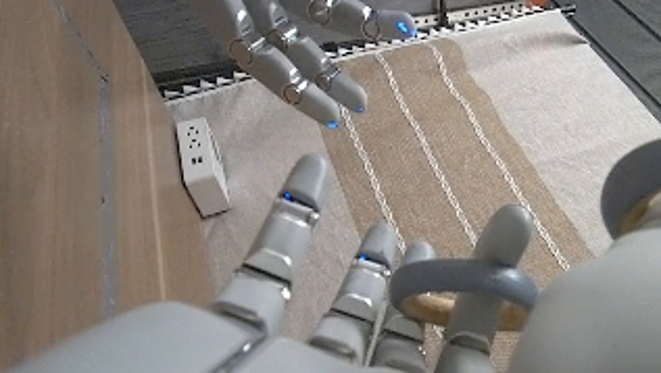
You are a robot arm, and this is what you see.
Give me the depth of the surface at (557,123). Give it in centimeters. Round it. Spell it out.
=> eighty-one centimetres
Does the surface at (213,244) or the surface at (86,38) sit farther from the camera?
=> the surface at (213,244)
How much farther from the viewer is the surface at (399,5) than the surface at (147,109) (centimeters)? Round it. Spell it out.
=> one hundred thirty-two centimetres
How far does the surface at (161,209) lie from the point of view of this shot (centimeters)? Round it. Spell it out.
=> sixty-four centimetres
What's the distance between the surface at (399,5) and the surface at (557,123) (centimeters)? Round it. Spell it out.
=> one hundred thirty-nine centimetres
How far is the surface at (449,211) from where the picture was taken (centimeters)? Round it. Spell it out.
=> seventy-three centimetres
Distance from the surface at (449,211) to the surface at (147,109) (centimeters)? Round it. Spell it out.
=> forty-four centimetres
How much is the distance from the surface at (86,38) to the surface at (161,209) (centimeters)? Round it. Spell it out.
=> eighteen centimetres
